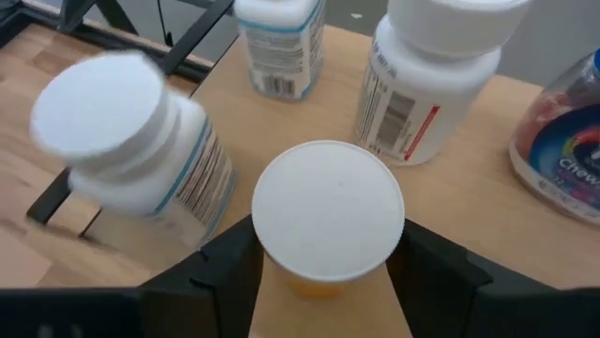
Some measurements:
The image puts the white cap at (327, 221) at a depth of 3 in.
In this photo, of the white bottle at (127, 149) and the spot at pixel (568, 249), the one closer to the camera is the white bottle at (127, 149).
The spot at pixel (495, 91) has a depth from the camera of 7 in.
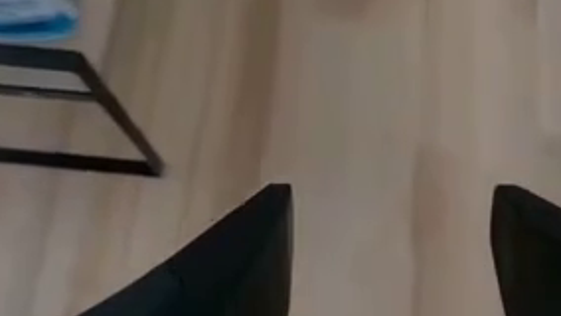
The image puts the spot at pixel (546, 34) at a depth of 19 in.
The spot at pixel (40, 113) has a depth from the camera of 19 in.
